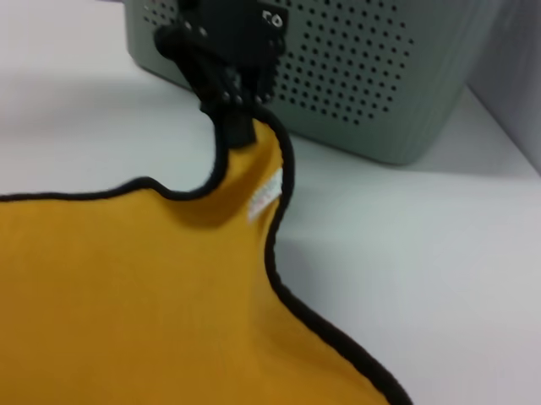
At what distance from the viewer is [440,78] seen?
0.412m

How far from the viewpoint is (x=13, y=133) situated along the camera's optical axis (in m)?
0.399

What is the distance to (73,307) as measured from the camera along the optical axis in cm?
29.3

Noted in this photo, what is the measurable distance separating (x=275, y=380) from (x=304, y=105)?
268mm

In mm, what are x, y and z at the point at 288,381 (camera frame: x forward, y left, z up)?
(272, -7, -94)

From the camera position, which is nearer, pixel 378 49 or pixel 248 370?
pixel 248 370

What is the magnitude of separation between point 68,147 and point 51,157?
0.059ft

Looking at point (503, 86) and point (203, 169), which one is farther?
point (503, 86)

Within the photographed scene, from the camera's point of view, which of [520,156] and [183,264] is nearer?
[183,264]

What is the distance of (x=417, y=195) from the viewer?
1.452 ft

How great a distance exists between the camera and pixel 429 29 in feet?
1.273

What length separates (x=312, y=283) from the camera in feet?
1.115

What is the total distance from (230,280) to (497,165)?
1.057 feet

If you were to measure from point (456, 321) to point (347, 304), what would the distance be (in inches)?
2.89

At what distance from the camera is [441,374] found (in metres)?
0.306

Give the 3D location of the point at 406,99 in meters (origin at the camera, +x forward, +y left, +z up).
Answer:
(0.426, -0.108, 0.087)

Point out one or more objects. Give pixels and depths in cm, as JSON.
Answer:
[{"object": "towel", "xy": [127, 295], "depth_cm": 30.3}]

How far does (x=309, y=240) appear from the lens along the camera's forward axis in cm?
37.2
